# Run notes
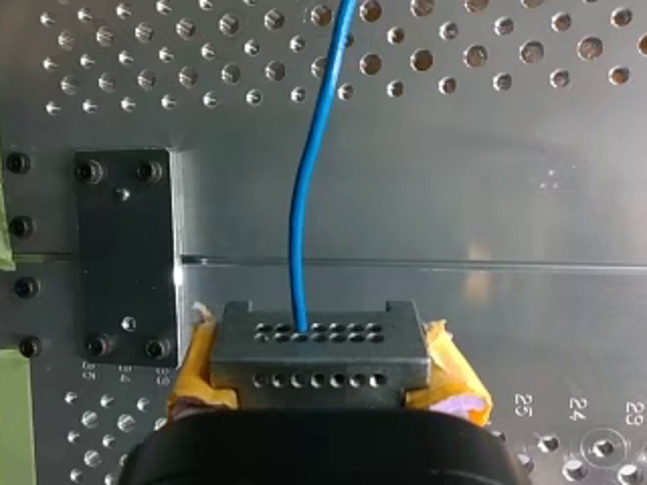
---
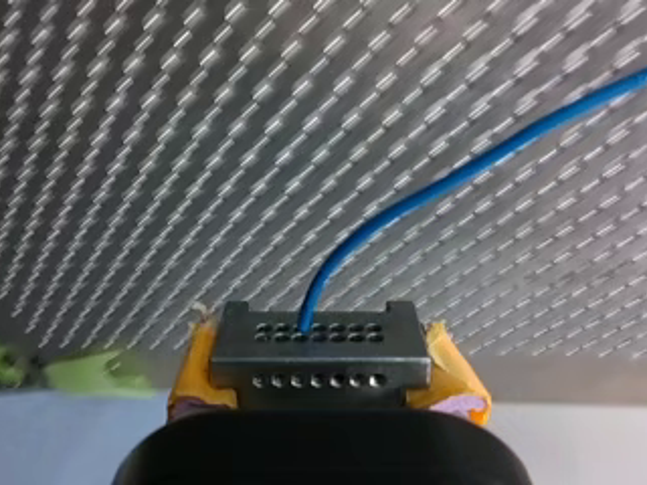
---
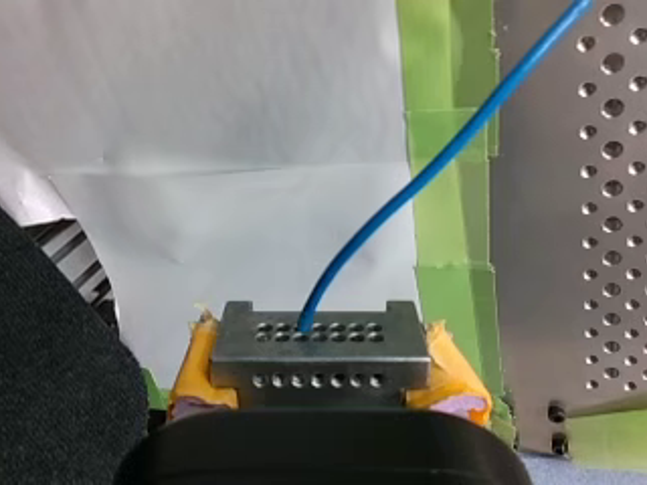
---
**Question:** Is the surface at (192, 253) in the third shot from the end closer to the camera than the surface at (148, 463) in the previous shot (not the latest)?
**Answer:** No.

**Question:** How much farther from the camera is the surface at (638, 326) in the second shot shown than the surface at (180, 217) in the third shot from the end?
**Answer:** 100 mm.

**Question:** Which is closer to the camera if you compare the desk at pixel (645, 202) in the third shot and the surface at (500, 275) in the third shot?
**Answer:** The desk at pixel (645, 202) in the third shot.

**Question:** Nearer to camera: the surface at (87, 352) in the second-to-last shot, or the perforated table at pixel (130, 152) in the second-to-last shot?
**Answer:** The perforated table at pixel (130, 152) in the second-to-last shot.

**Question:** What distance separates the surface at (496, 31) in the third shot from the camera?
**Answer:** 270 mm.

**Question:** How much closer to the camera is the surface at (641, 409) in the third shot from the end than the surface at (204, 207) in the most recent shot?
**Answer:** 162 mm.

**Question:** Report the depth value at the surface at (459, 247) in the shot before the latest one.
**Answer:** 349 mm.

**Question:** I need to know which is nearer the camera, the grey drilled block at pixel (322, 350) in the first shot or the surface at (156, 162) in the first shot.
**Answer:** The grey drilled block at pixel (322, 350) in the first shot.

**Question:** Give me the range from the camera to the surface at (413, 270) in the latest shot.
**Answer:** 355 mm.

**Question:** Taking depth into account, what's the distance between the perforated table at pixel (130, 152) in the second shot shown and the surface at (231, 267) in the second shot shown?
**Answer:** 98 mm.

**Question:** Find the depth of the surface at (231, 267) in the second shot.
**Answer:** 391 mm.

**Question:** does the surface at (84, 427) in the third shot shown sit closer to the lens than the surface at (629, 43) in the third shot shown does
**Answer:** No.

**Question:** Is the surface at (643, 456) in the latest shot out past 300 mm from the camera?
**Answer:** Yes.

